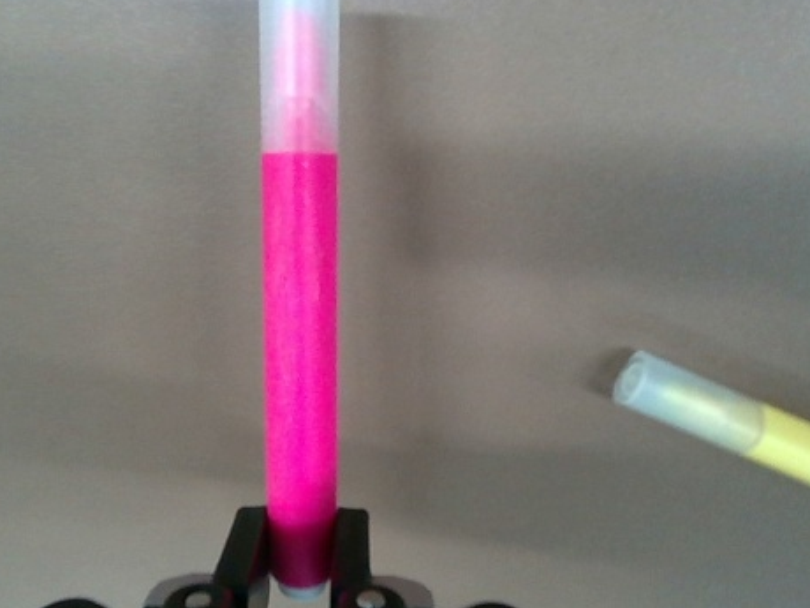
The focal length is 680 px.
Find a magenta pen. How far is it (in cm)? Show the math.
Pixel: (301, 266)
Edges: (263, 274), (338, 274)
Apparent size = 338 − 263 = 75 px
Real size ≈ 1.5 cm
Depth = focal length × real size ÷ apparent size = 680 × 1.5 ÷ 75 = 13.6 cm
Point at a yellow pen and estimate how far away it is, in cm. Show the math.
Pixel: (768, 439)
Edges: (755, 463), (778, 410)
Apparent size = √((778 − 755)² + (463 − 410)²) = 58 px
Real size ≈ 1.5 cm
Depth = focal length × real size ÷ apparent size = 680 × 1.5 ÷ 58 = 17.6 cm
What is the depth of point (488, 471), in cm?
19.9
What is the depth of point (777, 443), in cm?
17.4
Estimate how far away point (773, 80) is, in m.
0.156
